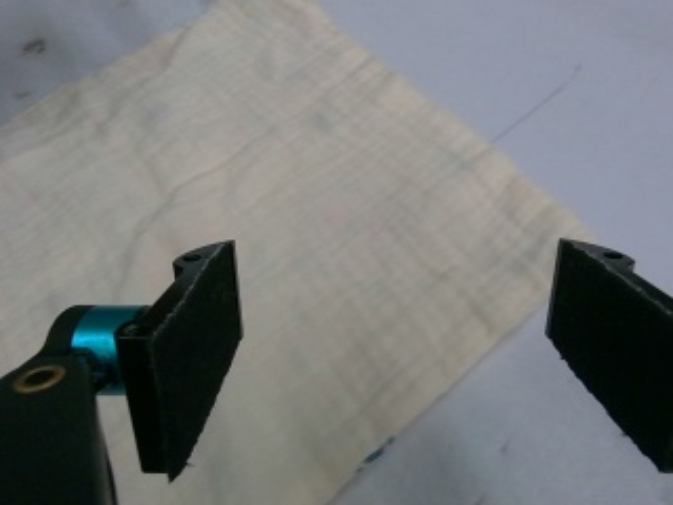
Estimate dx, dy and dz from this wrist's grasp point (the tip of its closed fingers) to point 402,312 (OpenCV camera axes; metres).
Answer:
(0.015, 0.017, 0.069)

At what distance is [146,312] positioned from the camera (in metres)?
0.076

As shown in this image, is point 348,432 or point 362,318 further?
point 362,318

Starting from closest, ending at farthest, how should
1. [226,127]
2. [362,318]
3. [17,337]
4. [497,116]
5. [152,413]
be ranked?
1. [152,413]
2. [362,318]
3. [17,337]
4. [497,116]
5. [226,127]

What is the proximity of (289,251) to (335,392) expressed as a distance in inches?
2.62

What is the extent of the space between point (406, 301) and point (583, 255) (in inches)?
3.84

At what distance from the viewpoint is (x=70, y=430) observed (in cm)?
5.4

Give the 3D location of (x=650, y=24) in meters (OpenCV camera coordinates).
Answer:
(0.173, -0.125, 0.245)

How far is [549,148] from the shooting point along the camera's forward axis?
211 millimetres

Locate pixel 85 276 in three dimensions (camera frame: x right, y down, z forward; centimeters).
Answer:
(-11.7, 1.1, 21.5)

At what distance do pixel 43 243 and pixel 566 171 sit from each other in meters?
0.254

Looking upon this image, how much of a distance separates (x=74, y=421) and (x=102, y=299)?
0.552 ft

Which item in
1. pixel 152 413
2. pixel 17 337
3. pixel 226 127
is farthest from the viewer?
pixel 226 127

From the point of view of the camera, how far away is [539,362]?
6.40 inches

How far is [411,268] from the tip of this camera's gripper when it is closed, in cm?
8.1

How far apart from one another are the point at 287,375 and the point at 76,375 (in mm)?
116

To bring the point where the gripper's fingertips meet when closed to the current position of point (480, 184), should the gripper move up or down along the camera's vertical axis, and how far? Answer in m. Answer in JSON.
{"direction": "up", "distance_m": 0.038}

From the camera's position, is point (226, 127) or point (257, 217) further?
point (226, 127)

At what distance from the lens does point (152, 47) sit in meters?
0.309

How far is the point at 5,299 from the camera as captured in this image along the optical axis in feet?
0.708

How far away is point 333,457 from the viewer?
0.157 m

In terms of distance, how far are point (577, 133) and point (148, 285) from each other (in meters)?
0.211

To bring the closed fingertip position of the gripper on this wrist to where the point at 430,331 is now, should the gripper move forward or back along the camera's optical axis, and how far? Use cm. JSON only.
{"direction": "forward", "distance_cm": 6.3}

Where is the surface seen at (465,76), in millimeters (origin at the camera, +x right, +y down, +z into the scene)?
(70, -95, 246)

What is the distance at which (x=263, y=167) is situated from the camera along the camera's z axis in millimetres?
234

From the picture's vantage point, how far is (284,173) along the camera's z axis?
9.02 inches
